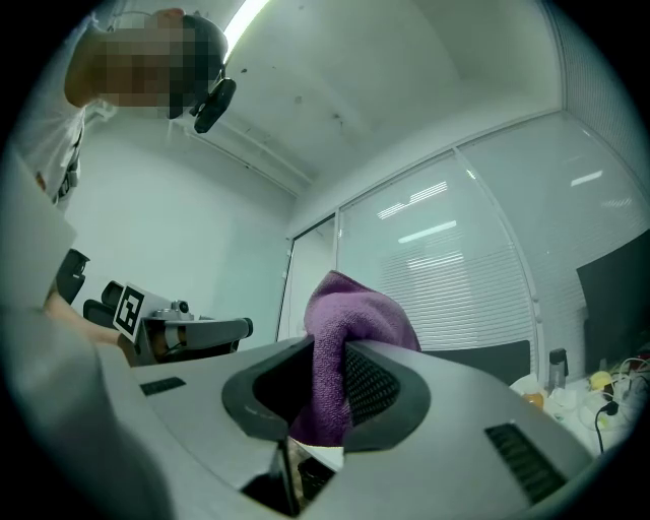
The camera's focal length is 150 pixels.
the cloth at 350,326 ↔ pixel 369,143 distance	7.4 feet
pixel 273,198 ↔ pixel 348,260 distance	5.6 feet
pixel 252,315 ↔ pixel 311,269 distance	3.7 feet
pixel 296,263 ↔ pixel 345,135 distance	6.9 feet
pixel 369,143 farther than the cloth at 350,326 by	5.2 feet
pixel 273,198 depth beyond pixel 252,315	2.1 feet
